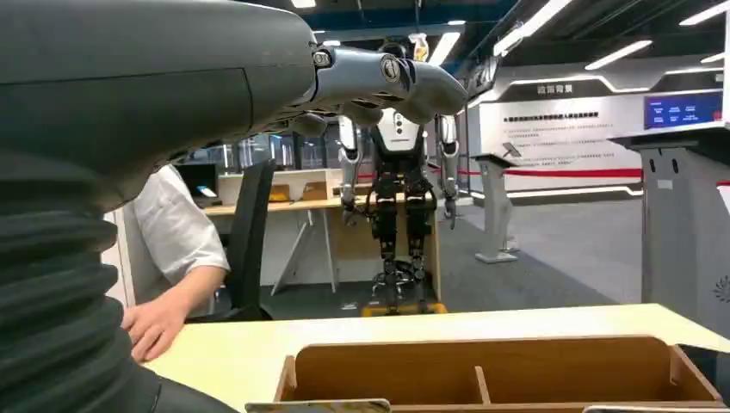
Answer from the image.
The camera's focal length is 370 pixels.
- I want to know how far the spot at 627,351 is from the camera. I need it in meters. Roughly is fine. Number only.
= 0.18
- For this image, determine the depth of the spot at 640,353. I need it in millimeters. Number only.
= 183
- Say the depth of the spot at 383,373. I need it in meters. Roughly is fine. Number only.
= 0.19
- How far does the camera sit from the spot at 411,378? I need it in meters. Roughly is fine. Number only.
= 0.19
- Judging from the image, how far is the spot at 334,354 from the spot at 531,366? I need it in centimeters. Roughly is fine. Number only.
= 10
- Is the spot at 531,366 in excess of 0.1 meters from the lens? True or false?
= True.
